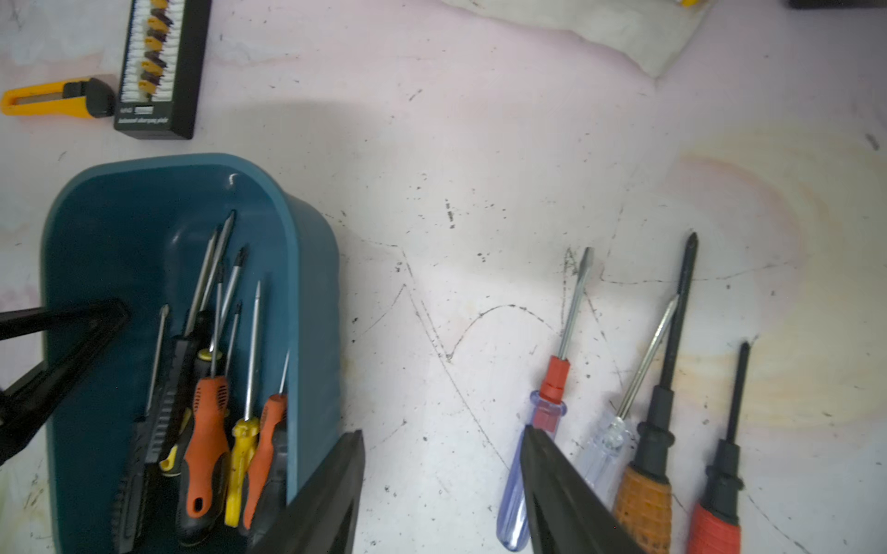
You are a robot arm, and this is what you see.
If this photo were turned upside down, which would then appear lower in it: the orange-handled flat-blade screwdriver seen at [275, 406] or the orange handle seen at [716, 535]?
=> the orange-handled flat-blade screwdriver
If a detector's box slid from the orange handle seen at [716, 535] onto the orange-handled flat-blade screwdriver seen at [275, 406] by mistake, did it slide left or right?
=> left
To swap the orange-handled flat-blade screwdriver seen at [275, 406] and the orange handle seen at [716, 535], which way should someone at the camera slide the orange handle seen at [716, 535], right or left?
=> left
